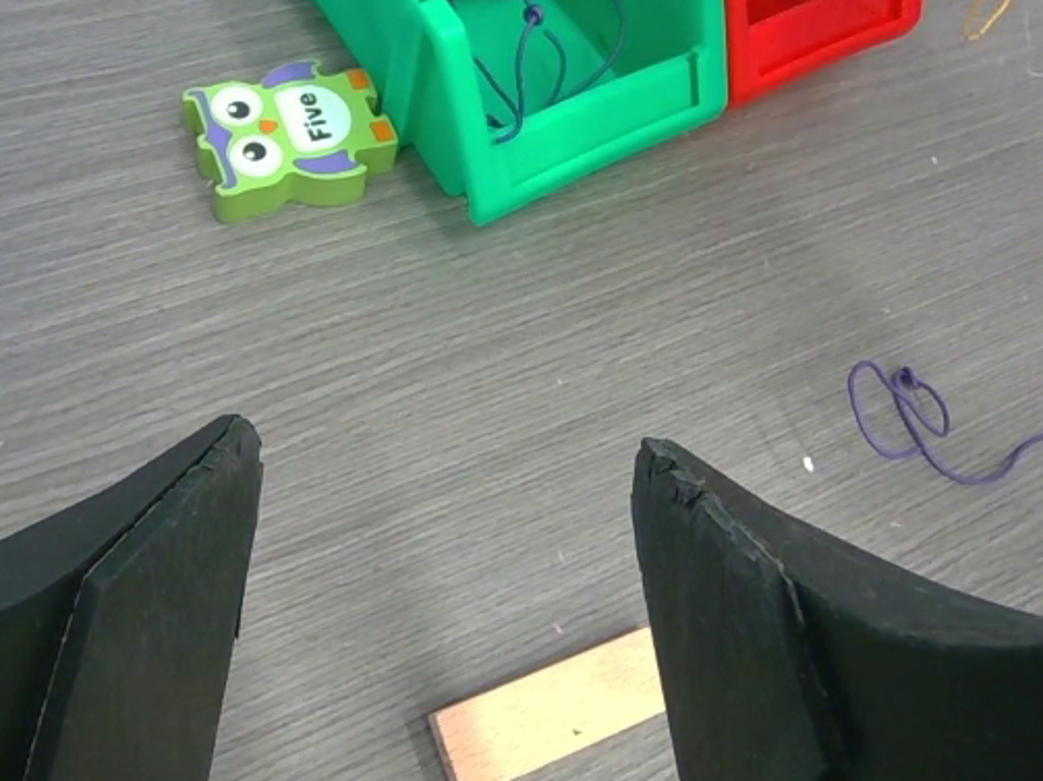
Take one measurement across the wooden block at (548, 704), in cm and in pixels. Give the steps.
Physical size ≈ 2.4 cm
Endpoints: (535, 672), (569, 754)
Size in the image = √((569 − 535)² + (754 − 672)²) = 89 px
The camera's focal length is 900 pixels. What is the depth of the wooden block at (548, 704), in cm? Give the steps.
Distance = focal length × physical size / size in the image = 900 × 2.4 / 89 = 24.3 cm
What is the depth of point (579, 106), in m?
0.32
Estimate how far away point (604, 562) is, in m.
0.29
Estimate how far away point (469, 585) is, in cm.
28.4
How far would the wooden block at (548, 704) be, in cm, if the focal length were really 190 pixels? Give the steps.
Distance = focal length × physical size / size in the image = 190 × 2.4 / 89 = 5.1 cm
